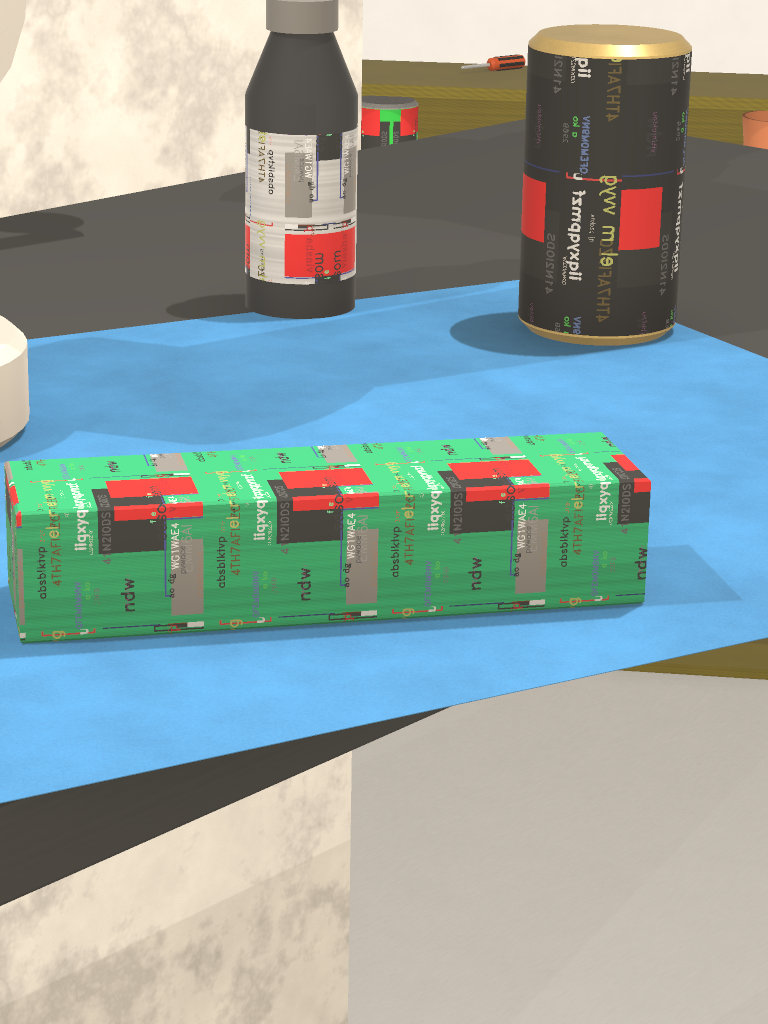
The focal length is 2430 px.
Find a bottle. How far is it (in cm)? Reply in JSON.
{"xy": [301, 167], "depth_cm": 100.5}
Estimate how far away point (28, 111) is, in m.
1.422
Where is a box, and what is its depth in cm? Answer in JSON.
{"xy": [322, 535], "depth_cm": 69.1}
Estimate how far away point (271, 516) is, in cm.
68.5
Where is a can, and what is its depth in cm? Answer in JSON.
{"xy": [603, 182], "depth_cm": 96.8}
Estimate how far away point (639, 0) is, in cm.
328.3
